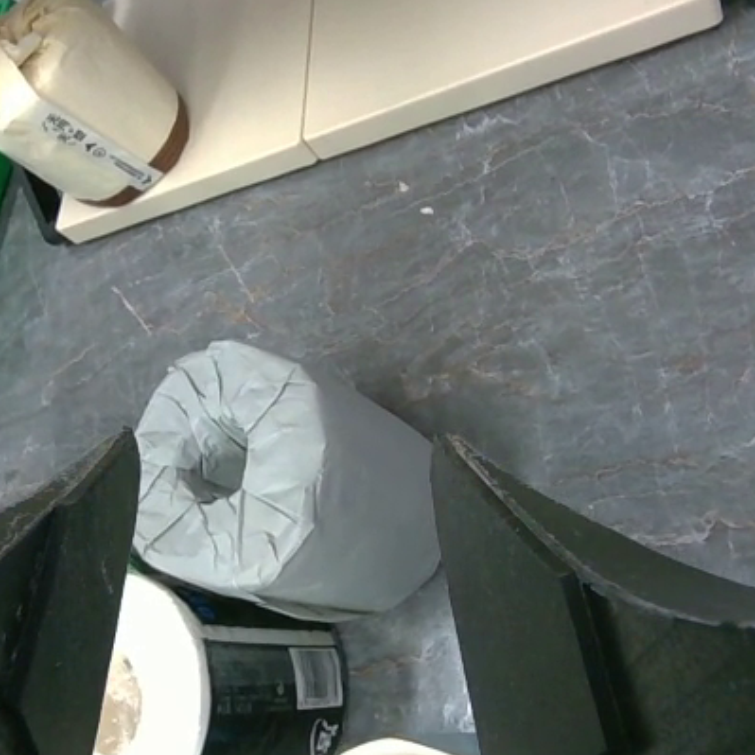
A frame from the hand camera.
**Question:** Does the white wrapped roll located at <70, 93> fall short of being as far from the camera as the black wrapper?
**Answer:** No

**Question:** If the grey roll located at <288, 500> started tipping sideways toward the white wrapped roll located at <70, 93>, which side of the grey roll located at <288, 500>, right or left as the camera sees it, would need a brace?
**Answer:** Left

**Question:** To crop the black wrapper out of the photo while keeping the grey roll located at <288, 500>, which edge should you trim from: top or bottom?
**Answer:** Bottom

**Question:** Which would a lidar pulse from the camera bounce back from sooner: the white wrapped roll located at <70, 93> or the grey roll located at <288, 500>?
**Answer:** The grey roll

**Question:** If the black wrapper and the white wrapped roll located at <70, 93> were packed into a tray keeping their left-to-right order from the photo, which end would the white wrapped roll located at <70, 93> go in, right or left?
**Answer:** Left

